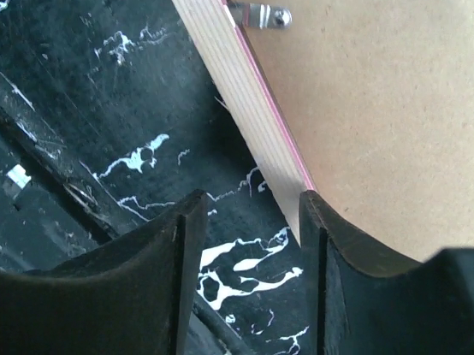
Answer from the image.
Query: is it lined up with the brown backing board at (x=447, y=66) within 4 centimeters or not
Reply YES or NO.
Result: NO
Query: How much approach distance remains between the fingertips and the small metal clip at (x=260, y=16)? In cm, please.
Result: 4.1
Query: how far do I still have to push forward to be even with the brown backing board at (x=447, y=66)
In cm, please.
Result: 3.5
